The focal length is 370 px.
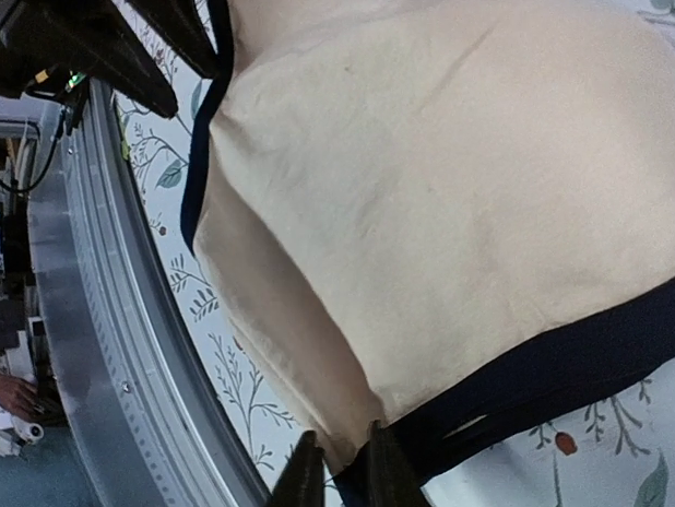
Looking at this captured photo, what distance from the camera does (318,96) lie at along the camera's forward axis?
0.381 ft

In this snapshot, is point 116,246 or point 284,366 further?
point 116,246

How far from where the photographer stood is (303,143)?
11.6 cm

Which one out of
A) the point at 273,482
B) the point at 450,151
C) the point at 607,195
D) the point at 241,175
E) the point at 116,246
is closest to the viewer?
the point at 607,195

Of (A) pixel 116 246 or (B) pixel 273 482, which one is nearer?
(B) pixel 273 482

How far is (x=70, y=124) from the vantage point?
1.113ft

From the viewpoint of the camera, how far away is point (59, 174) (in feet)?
1.293

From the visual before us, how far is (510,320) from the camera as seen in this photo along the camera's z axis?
9.1 cm

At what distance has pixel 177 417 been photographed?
21.2 cm

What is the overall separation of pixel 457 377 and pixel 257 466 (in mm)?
126

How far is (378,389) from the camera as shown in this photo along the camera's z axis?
0.329ft

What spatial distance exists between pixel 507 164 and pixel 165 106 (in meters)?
0.124

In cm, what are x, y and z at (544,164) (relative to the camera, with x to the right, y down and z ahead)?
(5.7, -2.5, 9.0)

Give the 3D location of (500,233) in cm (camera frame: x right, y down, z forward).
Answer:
(4.5, -0.6, 9.6)

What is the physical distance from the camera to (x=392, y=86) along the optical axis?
0.358 ft

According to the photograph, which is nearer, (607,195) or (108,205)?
(607,195)

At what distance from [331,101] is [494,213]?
0.203 feet

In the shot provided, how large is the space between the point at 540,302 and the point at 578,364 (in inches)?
0.79

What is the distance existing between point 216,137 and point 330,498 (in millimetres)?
155

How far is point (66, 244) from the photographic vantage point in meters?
0.370

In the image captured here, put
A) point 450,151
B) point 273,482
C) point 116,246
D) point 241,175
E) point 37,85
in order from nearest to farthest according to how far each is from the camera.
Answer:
point 450,151
point 241,175
point 273,482
point 116,246
point 37,85

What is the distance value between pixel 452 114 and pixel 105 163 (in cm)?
29.2

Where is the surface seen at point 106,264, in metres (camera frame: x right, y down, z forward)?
(-0.193, 0.010, 0.270)
